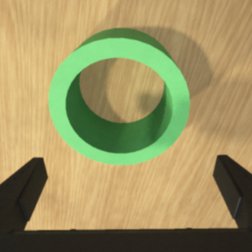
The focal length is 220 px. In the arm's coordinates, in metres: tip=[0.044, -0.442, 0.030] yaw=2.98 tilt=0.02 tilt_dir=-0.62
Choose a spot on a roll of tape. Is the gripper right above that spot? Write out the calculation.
Roll of tape: pixel (107, 133)
Spot straight below the gripper: (131, 92)
Gap right in the picture ≈ -0.020 m
Gap up in the picture ≈ -0.030 m
Picture right, in the arm's axes = (cos(yaw), sin(yaw)) = (cos(2.98), sin(2.98)) = (-0.987, 0.161)
Picture up, in the arm's axes = (-sin(yaw), cos(yaw)) = (-0.161, -0.987)
Move = gap right × picture right + gap up × picture up = -0.020 × (-0.987, 0.161) + (-0.030) × (-0.161, -0.987) = (0.025, 0.026) m
Target = tip + move = (0.044, -0.442) + (0.025, 0.026) = (0.069, -0.416) m
Length of the move = √(0.025² + 0.026²) = 0.036 m
Lined up (within 0.02 m)? 0.036 ≥ 0.02, so no
